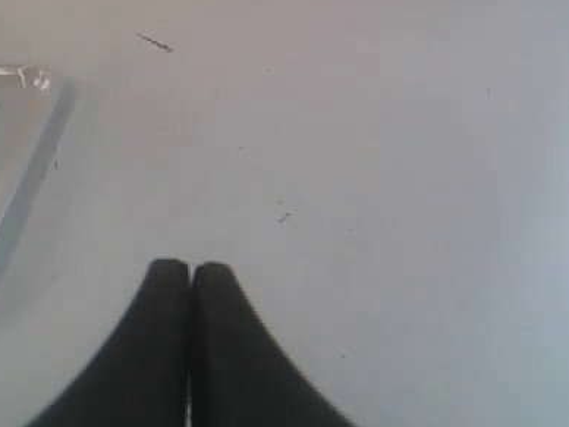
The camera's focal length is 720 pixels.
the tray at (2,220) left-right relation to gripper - left
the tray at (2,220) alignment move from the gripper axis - 9.1 centimetres to the left, 10.4 centimetres down
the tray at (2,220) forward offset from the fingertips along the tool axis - 21.8 centimetres
